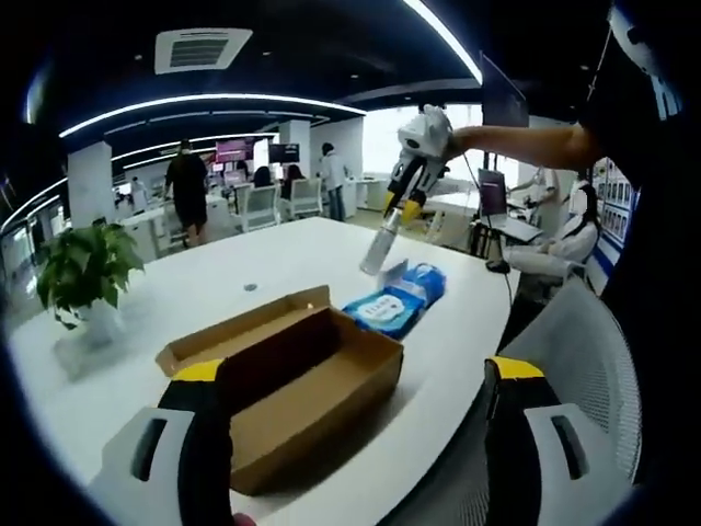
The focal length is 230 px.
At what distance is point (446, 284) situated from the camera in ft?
2.110

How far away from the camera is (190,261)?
77.1 centimetres

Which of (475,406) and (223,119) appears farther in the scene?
(223,119)

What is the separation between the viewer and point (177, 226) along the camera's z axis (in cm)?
231.9

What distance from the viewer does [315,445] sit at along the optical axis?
0.659 ft

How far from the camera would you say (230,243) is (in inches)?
37.78

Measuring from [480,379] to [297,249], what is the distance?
0.773m

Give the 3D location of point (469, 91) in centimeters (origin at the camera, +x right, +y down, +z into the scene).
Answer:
(226.6, -346.8, 340.6)

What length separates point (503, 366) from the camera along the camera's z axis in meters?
0.090

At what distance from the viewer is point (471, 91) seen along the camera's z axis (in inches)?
133.16

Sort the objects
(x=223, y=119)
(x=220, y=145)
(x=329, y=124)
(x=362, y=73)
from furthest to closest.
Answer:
(x=329, y=124) > (x=223, y=119) > (x=362, y=73) > (x=220, y=145)

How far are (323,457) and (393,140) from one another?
6053mm

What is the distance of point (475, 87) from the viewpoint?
9.406 feet

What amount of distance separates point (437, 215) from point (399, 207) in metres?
2.189

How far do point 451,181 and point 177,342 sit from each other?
5.221 m

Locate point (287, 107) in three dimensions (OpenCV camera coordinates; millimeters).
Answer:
(-1869, -3979, 4884)

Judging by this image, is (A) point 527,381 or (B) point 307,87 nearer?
(A) point 527,381
